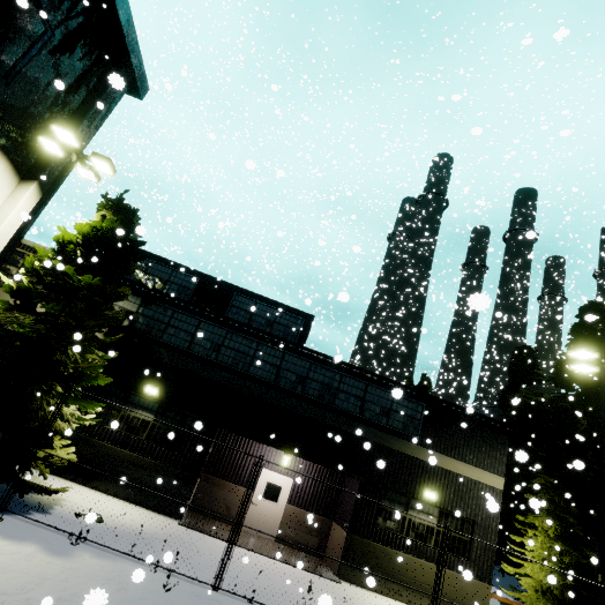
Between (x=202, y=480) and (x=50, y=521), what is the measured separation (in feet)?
23.5

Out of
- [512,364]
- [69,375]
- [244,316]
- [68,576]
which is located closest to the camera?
[68,576]

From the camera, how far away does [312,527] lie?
15613 millimetres

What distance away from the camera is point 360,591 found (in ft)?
42.6

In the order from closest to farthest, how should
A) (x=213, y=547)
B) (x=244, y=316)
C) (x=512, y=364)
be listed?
(x=213, y=547) → (x=244, y=316) → (x=512, y=364)

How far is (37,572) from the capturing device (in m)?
6.52

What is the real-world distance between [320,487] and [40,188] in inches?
639

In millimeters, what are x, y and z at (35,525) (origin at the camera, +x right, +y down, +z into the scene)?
(-6231, 5221, 8329)

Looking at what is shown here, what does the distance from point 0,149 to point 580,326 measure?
1299 inches

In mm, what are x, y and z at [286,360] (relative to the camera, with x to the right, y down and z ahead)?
(-708, 2574, 15948)

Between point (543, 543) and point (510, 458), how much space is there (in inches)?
333

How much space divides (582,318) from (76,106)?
31167 mm

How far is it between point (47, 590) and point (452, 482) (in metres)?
14.2

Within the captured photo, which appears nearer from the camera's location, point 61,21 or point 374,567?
point 61,21

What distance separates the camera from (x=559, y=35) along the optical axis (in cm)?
495

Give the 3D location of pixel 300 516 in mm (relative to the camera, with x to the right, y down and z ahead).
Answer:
(-105, 9205, 15659)

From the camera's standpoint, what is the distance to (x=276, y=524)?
1543 cm

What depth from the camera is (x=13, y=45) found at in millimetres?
10826

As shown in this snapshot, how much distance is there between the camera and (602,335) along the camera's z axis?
24.5 m

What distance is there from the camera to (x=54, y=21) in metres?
11.8

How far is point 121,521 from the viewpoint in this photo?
35.6 feet

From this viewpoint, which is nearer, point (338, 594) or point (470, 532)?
point (338, 594)

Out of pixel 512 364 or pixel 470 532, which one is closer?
pixel 470 532
